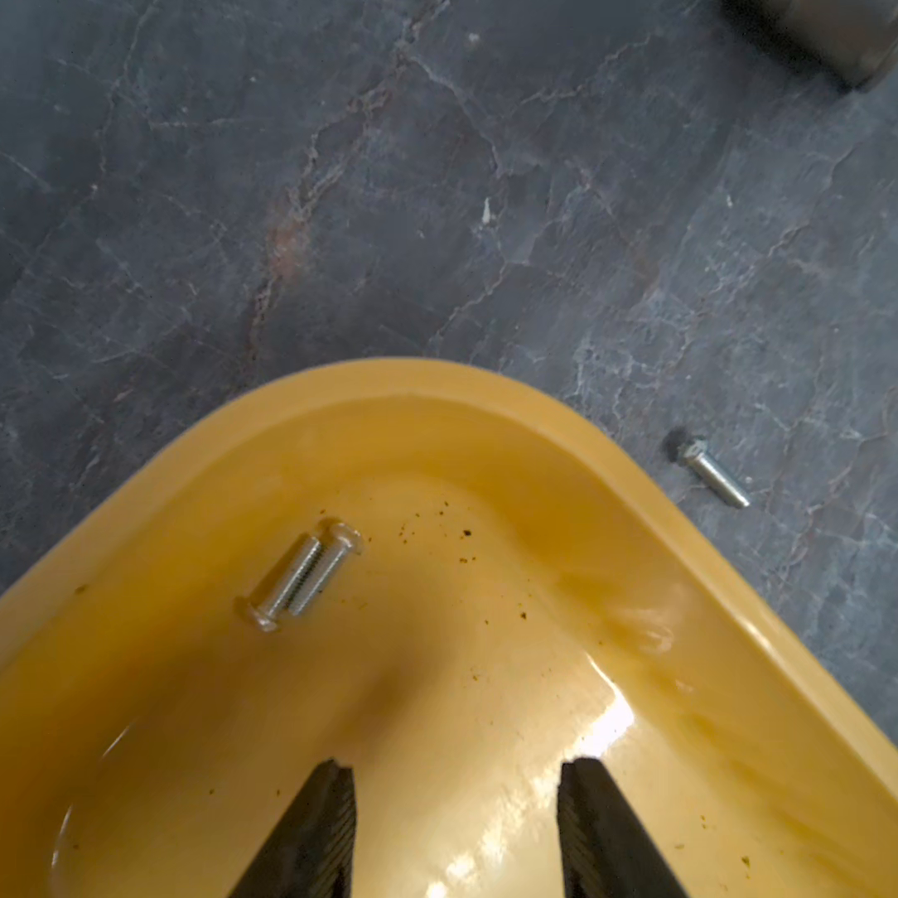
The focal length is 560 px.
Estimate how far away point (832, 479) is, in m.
0.164
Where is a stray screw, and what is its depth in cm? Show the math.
Location: (692, 453)
Edges: (684, 442), (737, 508)
Span in the image = √((737 - 684)² + (508 - 442)²) = 85 px
Real span ≈ 2.4 cm
Depth = focal length × real span / span in the image = 560 × 2.4 / 85 = 15.8 cm
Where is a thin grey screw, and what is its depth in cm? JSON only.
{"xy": [344, 540], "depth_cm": 13.7}
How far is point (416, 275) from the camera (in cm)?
15.2
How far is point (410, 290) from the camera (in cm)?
15.2
